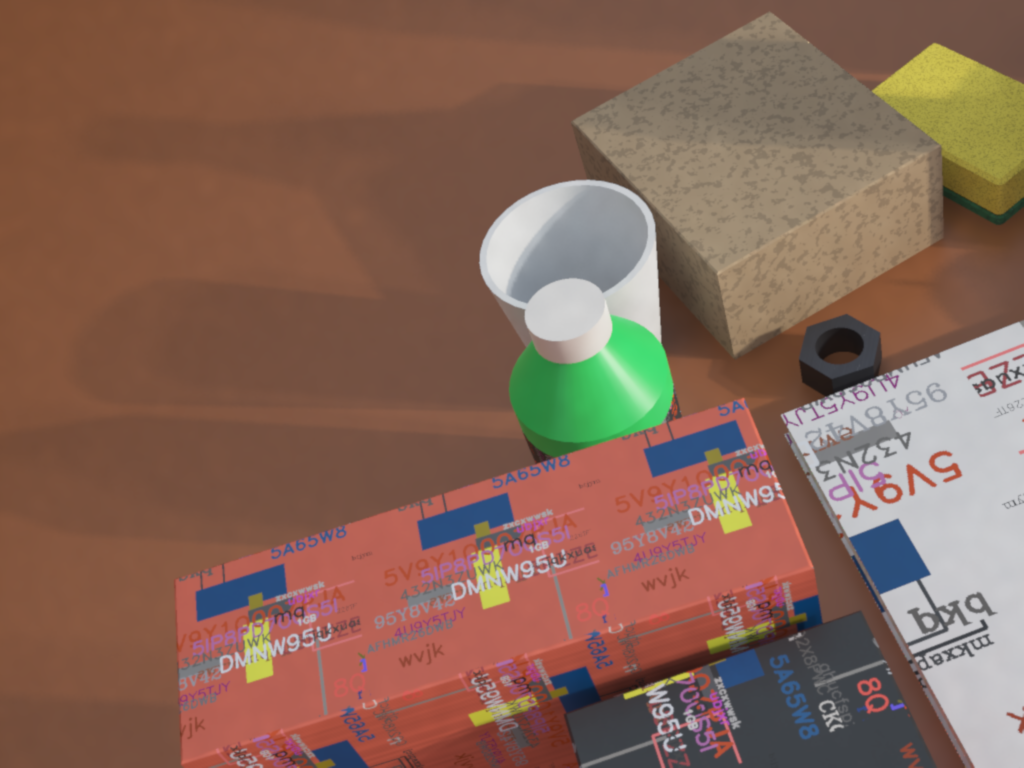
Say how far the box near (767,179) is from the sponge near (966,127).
0.108 m
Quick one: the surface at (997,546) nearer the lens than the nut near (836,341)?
yes
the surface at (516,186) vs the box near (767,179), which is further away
the surface at (516,186)
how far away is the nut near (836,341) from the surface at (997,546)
0.128 m
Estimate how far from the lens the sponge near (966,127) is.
0.655 m
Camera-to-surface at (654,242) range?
0.583 m
